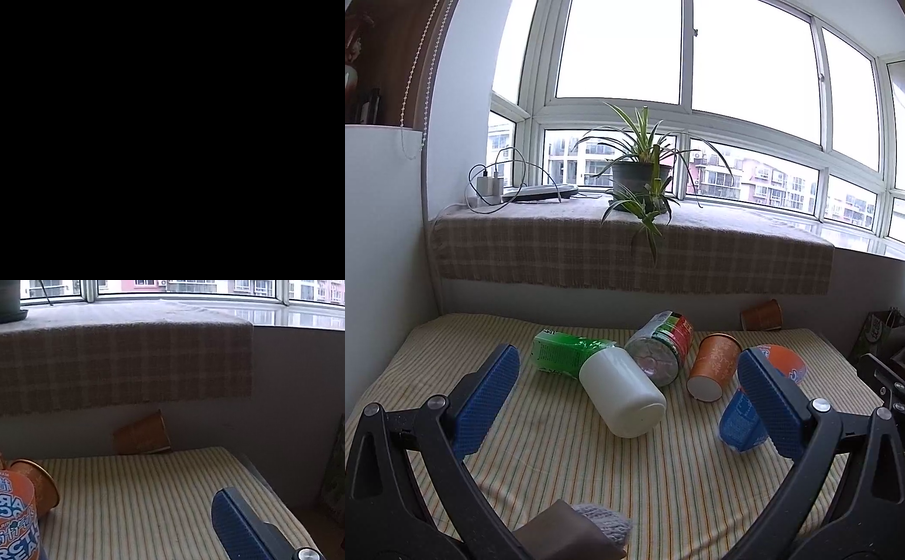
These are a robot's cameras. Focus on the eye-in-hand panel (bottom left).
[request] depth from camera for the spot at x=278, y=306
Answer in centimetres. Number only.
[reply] 132.4
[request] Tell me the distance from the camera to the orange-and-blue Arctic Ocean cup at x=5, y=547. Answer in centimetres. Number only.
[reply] 17.1
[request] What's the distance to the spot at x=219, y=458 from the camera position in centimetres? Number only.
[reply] 49.2
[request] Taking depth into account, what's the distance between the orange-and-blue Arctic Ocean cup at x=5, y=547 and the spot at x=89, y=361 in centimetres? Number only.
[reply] 33.9
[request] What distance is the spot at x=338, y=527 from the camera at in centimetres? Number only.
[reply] 66.8
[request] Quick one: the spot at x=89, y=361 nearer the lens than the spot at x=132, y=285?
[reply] Yes
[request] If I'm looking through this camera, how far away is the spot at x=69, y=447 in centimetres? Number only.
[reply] 50.7
